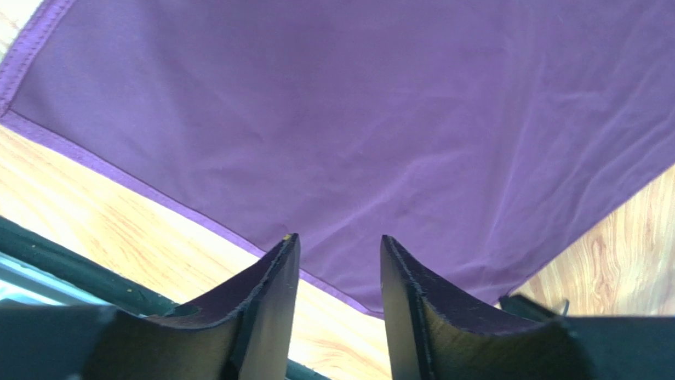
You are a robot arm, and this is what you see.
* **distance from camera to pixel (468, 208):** 0.321 m
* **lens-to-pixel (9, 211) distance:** 0.191 m
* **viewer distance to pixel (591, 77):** 0.283 m
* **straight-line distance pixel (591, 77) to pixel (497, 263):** 0.206 m
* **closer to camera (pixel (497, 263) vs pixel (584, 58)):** pixel (584, 58)
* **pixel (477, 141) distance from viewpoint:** 0.280 m
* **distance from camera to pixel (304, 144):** 0.229 m
